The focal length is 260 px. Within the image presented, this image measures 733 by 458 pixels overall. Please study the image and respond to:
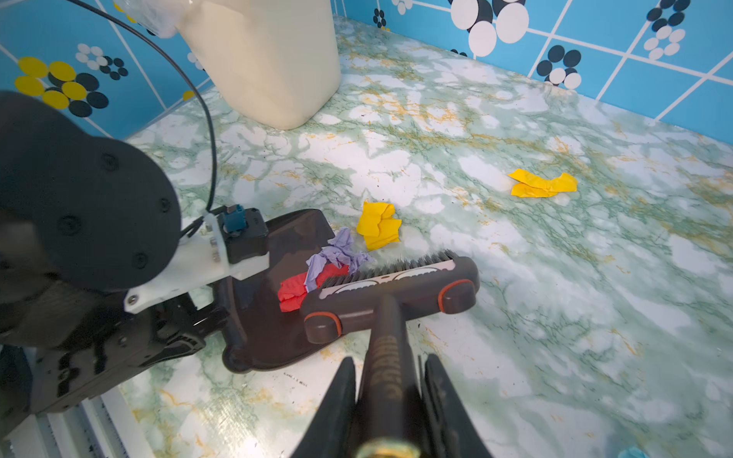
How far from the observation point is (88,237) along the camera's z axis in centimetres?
10.4

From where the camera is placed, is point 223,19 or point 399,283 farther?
point 223,19

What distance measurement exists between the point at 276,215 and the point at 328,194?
7.8 cm

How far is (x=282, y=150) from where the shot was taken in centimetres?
43.5

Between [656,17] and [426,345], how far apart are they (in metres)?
0.500

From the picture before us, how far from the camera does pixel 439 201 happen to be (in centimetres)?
34.8

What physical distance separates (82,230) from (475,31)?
1.951ft

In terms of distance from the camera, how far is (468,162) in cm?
37.4

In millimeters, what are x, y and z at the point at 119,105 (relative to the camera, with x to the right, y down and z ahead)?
(-476, -225, 534)

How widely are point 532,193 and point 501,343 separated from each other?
0.627ft

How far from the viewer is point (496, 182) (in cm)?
35.1

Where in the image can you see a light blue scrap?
(632, 453)

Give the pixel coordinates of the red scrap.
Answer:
(294, 289)

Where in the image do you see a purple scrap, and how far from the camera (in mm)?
(339, 256), 294 mm

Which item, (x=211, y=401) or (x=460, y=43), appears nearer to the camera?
(x=211, y=401)

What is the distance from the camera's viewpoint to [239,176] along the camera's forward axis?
1.371 ft

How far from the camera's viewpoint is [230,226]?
0.667 ft

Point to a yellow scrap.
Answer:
(377,223)

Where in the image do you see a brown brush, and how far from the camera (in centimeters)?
(395, 285), 17.5 centimeters

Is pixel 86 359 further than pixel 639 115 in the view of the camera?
No

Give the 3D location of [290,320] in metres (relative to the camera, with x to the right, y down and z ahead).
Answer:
(-0.081, 0.092, 0.291)

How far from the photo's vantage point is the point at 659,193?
1.019 ft
